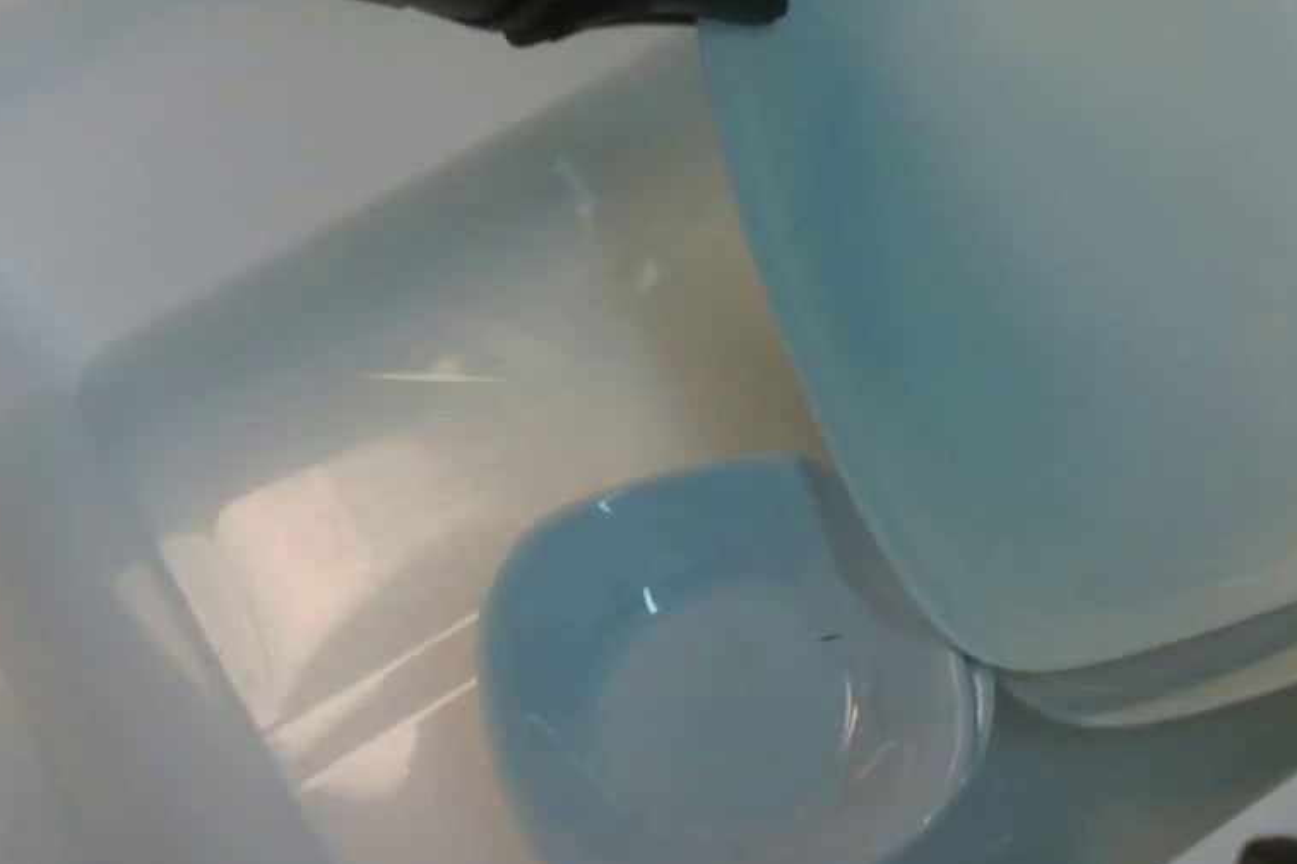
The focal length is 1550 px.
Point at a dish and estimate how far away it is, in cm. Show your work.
Pixel: (734, 704)
Opposite edges: (531, 839), (880, 561)
Span in the image = sqrt((880 - 531)^2 + (839 - 561)^2) = 446 px
Actual span ≈ 12.3 cm
Distance = focal length * actual span / span in the image = 1550 * 12.3 / 446 = 42.7 cm
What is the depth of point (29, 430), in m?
0.467
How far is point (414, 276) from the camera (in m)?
0.533
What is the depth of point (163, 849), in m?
0.362
